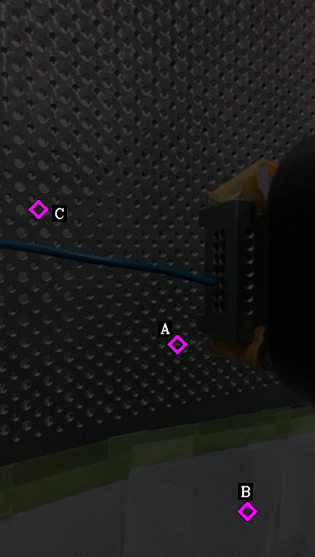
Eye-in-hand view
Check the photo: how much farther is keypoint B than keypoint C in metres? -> 0.18
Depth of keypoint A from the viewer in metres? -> 0.44
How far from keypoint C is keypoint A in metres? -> 0.21
